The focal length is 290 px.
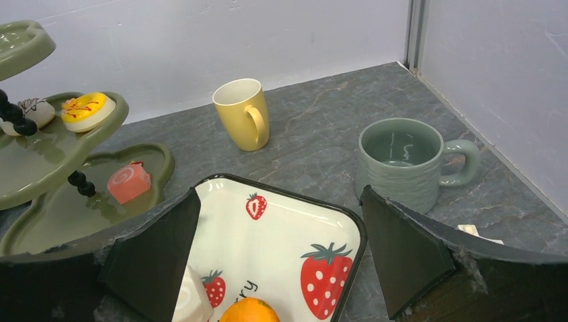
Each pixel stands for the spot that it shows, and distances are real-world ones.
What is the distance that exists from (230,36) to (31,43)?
36.4 cm

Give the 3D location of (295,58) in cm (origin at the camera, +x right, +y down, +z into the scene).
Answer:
(2.9, -23.0, 63.8)

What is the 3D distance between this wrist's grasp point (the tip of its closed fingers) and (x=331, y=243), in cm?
21.3

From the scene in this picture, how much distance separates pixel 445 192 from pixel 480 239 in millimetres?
315

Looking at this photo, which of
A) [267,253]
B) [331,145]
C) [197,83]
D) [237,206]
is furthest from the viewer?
[197,83]

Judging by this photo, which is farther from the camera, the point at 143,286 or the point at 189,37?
the point at 189,37

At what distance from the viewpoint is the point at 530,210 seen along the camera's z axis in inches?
12.75

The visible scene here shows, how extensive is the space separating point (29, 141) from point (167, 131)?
0.246 metres

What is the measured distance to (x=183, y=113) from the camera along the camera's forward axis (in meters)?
0.653

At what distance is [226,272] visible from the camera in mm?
340

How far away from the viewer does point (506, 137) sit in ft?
1.420

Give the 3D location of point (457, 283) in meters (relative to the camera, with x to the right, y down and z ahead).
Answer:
(0.042, 0.029, 0.069)

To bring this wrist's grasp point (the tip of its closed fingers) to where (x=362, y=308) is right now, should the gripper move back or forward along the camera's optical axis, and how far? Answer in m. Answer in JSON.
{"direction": "forward", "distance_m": 0.134}

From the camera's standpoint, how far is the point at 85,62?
0.606 metres

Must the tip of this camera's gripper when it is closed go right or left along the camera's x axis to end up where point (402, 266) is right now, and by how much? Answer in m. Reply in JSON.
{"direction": "right", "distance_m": 0.043}

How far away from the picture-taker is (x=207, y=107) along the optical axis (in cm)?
64.9

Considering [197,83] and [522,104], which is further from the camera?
[197,83]

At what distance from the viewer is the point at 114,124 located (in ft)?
1.277

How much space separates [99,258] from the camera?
2.72 inches

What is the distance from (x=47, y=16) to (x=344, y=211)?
64.9 centimetres

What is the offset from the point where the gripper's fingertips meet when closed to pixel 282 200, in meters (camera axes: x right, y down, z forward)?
(0.002, 0.036, 0.249)

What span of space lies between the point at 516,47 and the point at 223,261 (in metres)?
0.471

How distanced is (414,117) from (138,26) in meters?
0.549

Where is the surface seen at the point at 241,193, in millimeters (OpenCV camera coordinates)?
(-60, 46, 426)

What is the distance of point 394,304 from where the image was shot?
0.107 metres

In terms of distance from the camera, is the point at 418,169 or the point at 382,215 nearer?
the point at 382,215

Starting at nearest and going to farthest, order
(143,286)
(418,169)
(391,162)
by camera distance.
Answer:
(143,286)
(418,169)
(391,162)
